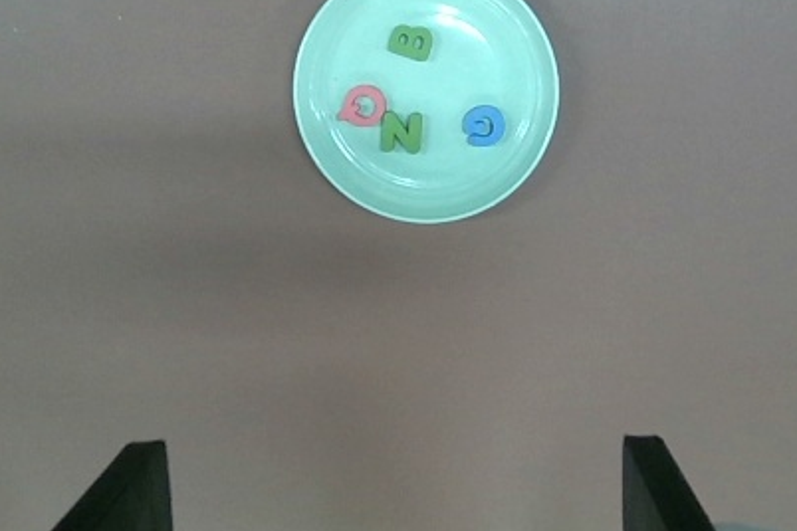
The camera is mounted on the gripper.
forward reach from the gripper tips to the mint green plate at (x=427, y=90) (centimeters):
44.1
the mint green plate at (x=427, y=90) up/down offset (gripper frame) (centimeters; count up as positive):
7.2
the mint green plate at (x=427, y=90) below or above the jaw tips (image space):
above
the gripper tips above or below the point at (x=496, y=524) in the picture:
above
